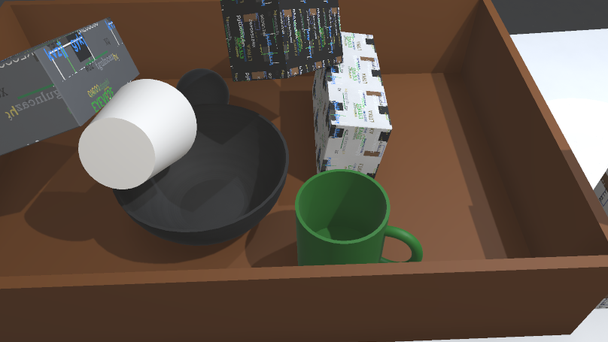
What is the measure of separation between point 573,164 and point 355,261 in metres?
0.206

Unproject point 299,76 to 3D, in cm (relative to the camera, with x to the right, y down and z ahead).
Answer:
(-0.6, -13.4, 70.0)

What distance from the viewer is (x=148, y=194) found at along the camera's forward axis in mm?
528

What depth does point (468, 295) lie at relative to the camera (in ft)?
1.245

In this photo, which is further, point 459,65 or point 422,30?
point 459,65

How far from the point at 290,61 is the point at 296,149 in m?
0.167

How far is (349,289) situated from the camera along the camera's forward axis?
14.44 inches

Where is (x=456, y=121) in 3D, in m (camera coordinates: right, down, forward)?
(0.197, -0.064, 0.632)

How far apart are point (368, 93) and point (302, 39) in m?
0.098

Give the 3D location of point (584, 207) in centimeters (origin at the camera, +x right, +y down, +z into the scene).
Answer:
(23.0, 3.0, 39.8)

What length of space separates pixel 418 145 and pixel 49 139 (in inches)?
18.06

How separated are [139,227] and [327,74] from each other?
260 mm

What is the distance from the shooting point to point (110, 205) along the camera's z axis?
54.9 centimetres

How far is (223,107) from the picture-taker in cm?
54.9

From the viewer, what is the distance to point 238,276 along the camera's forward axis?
1.160 feet

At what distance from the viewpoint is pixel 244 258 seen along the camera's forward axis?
0.500 meters

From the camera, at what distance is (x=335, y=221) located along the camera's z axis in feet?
1.682

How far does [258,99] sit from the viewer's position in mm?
667

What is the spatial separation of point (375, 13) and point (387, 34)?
0.036 meters
